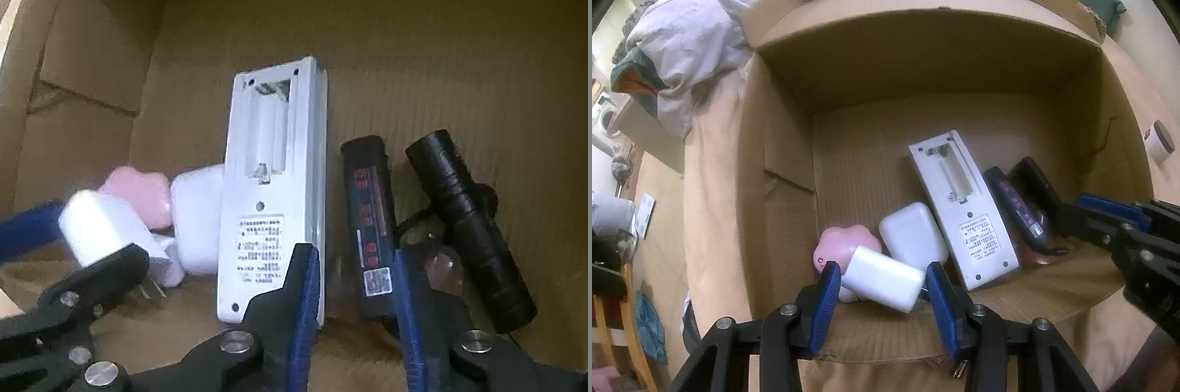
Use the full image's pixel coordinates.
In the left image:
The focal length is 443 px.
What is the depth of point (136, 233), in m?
0.183
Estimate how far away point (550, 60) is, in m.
0.184
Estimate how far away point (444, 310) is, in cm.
9.1
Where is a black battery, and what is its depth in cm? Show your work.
Location: (367, 215)
Endpoints: (350, 239), (395, 235)
Span in the image = √((395 − 350)² + (239 − 235)²) = 45 px
Actual span ≈ 1.8 cm
Depth = focal length × actual span / span in the image = 443 × 1.8 / 45 = 17.7 cm
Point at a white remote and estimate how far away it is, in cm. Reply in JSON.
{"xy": [278, 167], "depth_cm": 19.2}
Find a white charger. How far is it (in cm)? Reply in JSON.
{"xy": [99, 224], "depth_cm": 16.6}
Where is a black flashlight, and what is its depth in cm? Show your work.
Location: (464, 215)
Endpoints: (449, 243), (493, 220)
Span in the image = √((493 − 449)² + (243 − 220)²) = 50 px
Actual span ≈ 2.0 cm
Depth = focal length × actual span / span in the image = 443 × 2.0 / 50 = 17.7 cm
